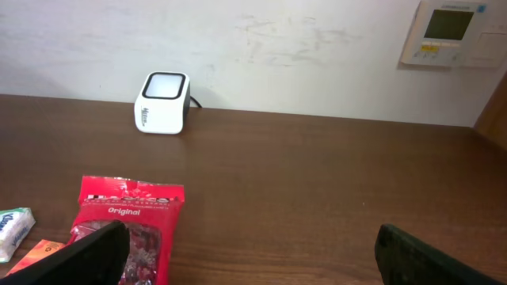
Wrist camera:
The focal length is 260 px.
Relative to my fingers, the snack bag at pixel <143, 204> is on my left.
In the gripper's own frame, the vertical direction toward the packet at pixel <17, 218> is down.
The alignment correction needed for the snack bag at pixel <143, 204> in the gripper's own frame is 116 mm to the left and 104 mm down.
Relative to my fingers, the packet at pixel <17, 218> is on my left.
